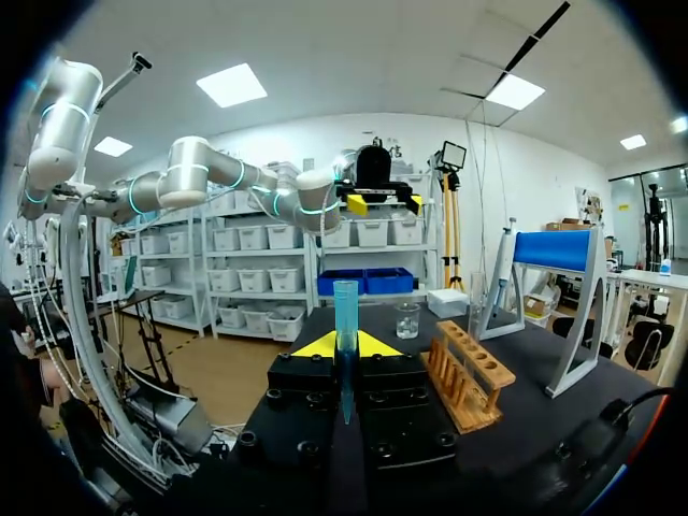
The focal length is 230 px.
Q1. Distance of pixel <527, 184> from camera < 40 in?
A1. Nope.

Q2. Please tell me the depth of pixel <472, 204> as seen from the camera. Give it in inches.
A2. Its depth is about 97.0 in.

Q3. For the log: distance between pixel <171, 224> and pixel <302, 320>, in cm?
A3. Roughly 224.4 cm in a straight line.

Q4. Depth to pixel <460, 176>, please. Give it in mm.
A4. 2462 mm, roughly.

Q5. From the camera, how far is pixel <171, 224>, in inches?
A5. Pixel <171, 224> sits about 93.9 in away.

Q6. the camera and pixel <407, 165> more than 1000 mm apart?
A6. Yep.

